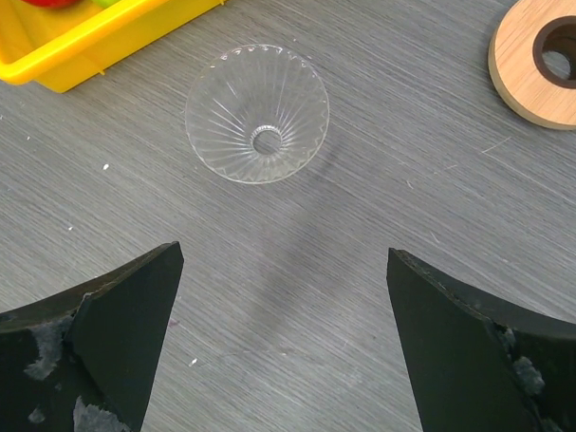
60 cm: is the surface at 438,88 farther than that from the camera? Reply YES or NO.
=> NO
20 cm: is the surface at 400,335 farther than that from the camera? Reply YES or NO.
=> NO
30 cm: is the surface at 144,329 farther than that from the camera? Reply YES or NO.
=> NO
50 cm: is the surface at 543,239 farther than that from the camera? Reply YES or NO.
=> NO
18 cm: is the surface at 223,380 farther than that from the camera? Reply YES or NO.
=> YES
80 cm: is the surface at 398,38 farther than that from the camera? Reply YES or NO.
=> NO
